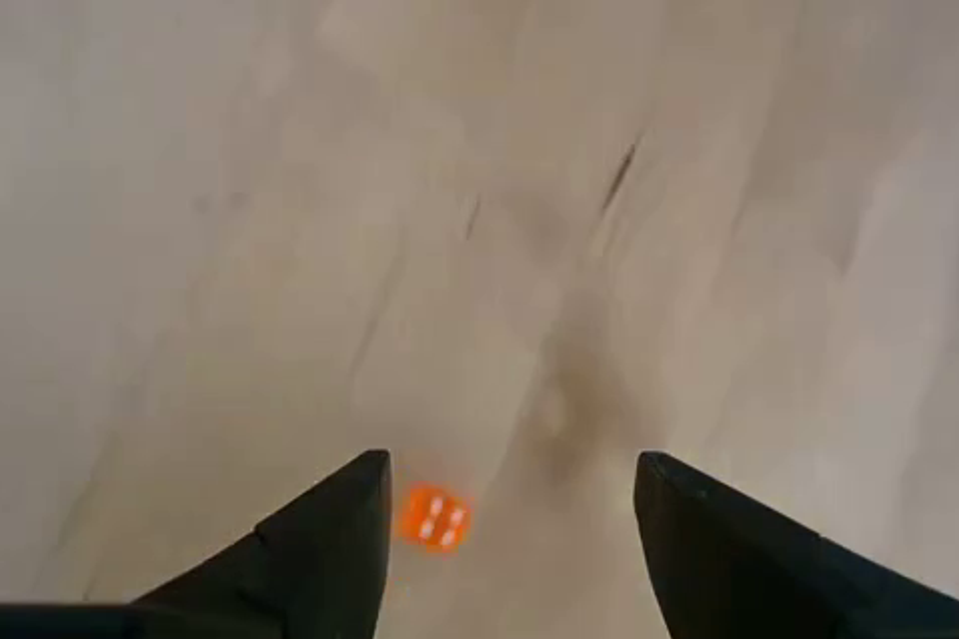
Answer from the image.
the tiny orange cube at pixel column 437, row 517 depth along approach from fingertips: 0.06m.
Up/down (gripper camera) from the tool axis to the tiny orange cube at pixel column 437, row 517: Down.
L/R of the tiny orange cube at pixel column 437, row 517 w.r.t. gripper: Left.
